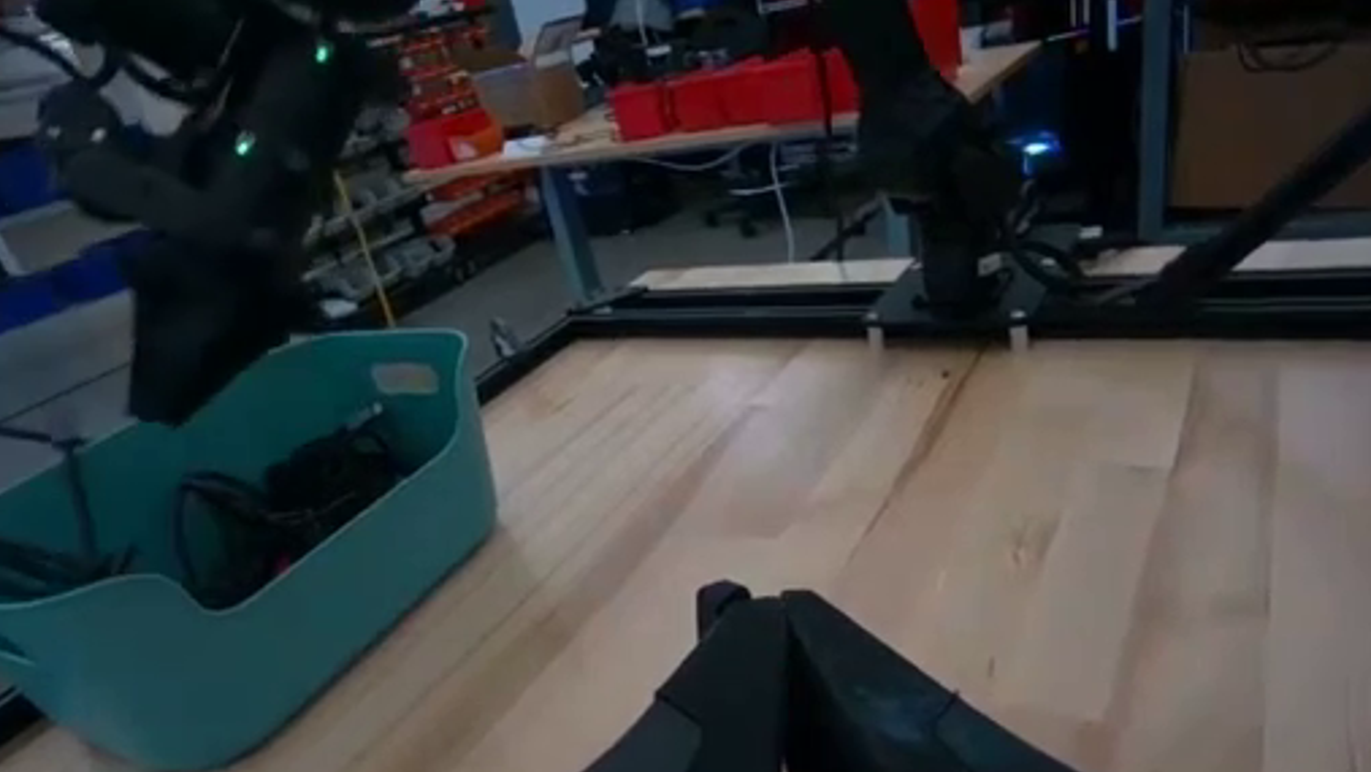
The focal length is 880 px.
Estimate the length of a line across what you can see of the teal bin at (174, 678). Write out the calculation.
Real span: about 27.7 cm
Opposite edges: (40, 705), (464, 354)
Apparent span = sqrt((464 - 40)^2 + (705 - 354)^2) = 550 px
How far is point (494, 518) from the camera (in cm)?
56.6
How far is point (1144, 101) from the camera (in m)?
1.915
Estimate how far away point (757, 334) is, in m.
0.759
